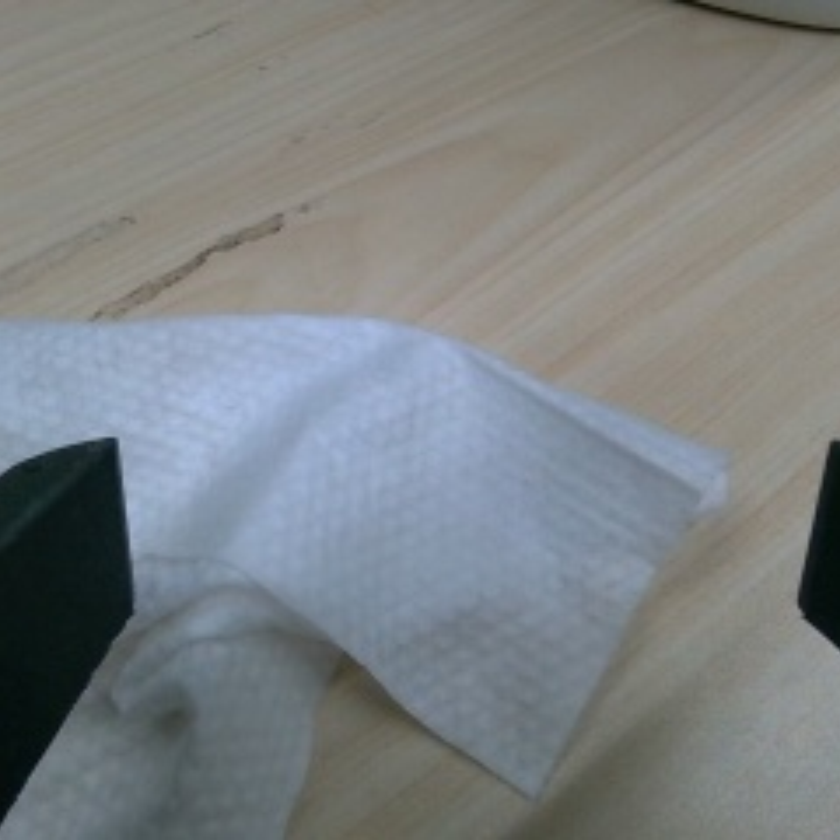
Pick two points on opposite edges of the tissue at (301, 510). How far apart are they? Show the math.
Real size ~ 8.3 cm
Endpoints: (301, 316), (301, 785)
Apparent size = 785 - 316 = 469 px
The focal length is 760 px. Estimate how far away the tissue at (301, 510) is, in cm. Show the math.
Depth = focal length * real size / apparent size = 760 * 8.3 / 469 = 13.4 cm
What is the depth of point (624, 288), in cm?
17.2
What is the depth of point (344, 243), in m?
0.18
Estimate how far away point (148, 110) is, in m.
0.21
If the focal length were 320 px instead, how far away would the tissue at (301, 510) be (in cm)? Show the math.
Depth = focal length * real size / apparent size = 320 * 8.3 / 469 = 5.7 cm
